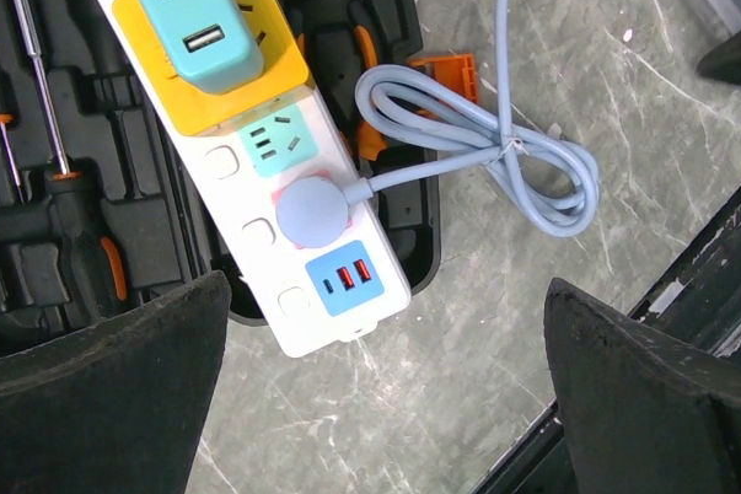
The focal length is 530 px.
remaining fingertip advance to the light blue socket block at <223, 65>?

approximately 66 mm

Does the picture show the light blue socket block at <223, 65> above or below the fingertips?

above

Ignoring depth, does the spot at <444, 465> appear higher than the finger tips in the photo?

no

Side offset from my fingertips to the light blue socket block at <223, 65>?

54 mm left

